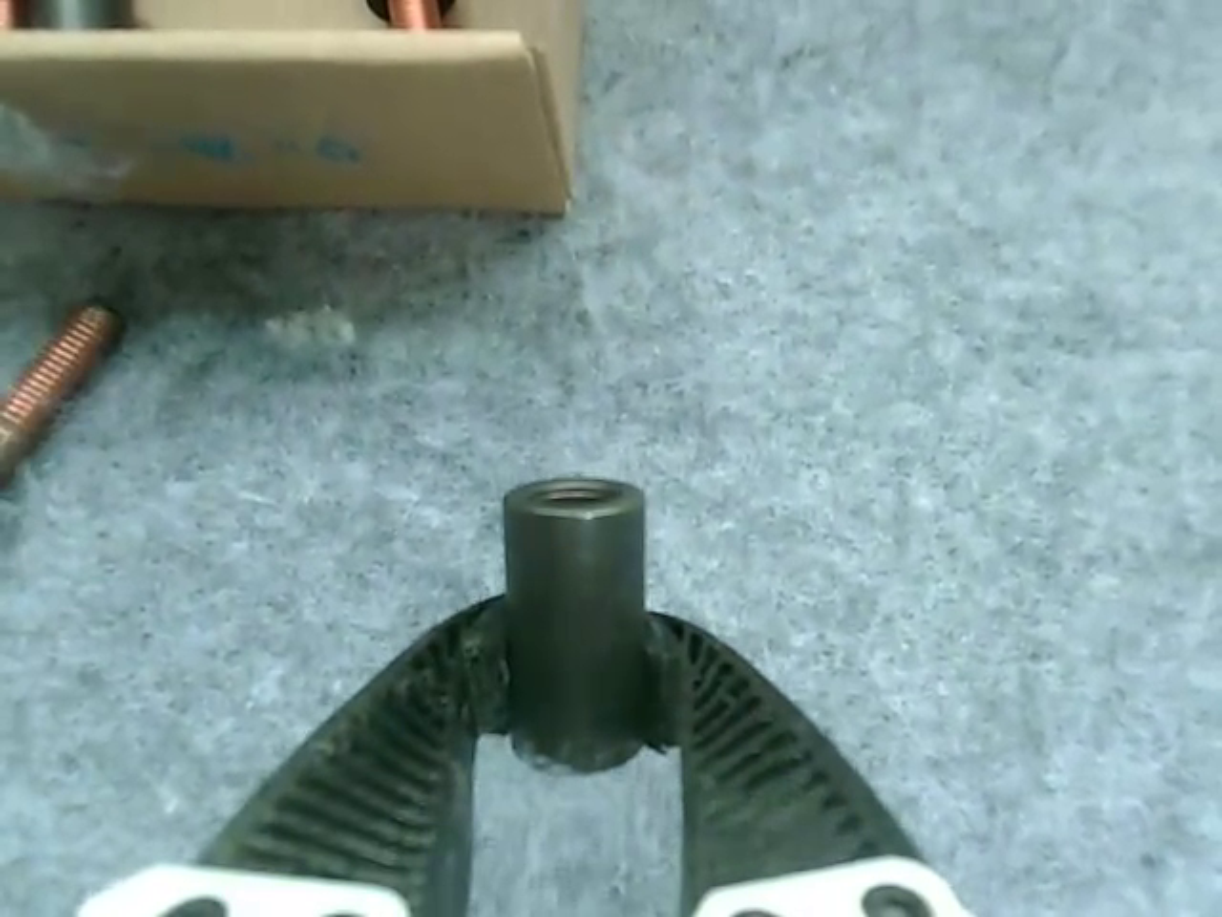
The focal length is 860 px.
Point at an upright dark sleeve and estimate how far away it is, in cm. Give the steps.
Position in the image: (575, 608)
Opposite edges: (574, 477), (584, 770)
Span in the image = sqrt((584 - 574)^2 + (770 - 477)^2) = 293 px
Actual span: about 3.8 cm
Depth = focal length * actual span / span in the image = 860 * 3.8 / 293 = 11.2 cm
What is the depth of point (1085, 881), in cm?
15.2
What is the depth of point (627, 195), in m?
0.175
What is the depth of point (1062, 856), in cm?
15.3
